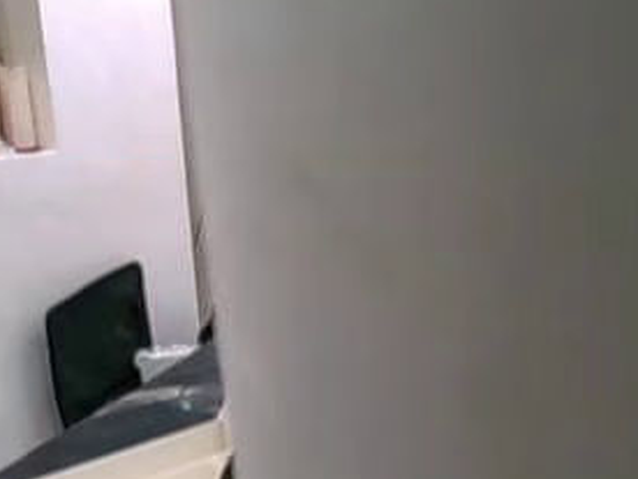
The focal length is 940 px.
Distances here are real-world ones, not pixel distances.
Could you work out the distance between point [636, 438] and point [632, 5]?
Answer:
I get 2.1 cm.
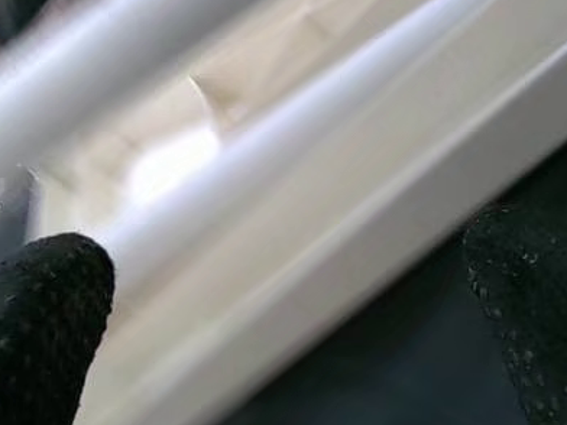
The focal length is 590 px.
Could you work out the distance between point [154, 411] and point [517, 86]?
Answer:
I get 17.5 cm.
